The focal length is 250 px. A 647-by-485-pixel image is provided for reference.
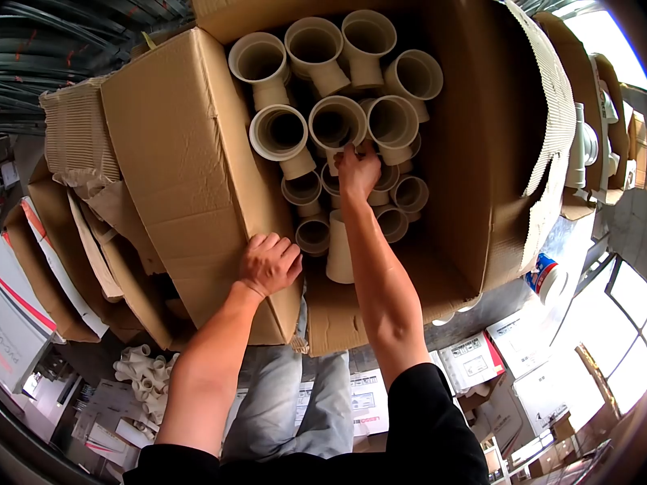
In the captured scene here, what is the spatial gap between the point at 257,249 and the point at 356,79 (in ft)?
1.44

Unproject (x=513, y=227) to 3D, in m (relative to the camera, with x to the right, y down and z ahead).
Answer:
(0.439, -0.031, 0.444)

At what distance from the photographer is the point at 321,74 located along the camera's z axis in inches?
18.38

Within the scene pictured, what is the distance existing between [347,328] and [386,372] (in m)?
0.32

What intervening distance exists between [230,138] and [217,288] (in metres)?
0.31

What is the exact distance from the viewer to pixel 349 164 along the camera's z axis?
0.42m

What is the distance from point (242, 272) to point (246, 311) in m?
0.10

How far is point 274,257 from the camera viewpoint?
1.422 feet

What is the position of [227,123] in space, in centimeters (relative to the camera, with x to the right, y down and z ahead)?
(-15.8, -20.2, 36.1)

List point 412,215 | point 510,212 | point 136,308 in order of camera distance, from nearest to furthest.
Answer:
point 510,212 < point 136,308 < point 412,215

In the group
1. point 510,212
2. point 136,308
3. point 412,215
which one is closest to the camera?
point 510,212

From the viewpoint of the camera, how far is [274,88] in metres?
0.45

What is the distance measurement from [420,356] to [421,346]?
0.01 m

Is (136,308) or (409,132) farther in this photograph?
(136,308)

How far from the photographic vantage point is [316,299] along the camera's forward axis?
0.74m

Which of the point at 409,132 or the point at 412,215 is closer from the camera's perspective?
the point at 409,132

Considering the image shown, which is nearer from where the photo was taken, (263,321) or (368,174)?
(368,174)

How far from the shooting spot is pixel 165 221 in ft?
1.38

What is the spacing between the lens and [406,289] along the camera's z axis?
0.34m

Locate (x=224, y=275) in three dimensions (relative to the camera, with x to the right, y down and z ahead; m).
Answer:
(-0.200, 0.067, 0.474)

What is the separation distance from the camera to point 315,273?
83.2cm

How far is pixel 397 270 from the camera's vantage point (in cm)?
35.6

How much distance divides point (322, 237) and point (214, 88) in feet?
2.09
